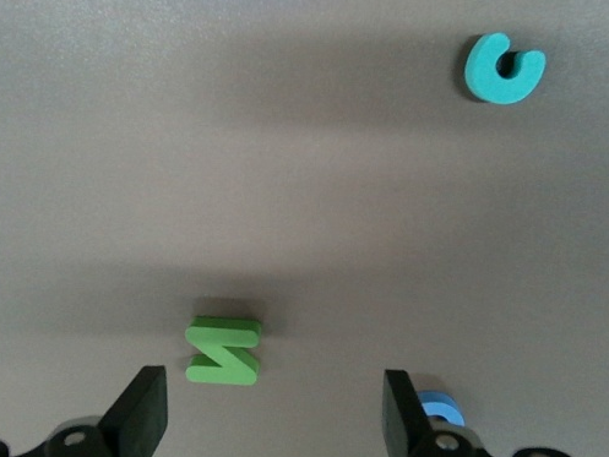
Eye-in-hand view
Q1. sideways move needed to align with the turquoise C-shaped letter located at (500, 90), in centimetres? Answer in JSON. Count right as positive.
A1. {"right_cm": 8.0}

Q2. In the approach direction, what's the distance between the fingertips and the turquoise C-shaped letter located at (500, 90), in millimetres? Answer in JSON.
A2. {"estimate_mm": 13}

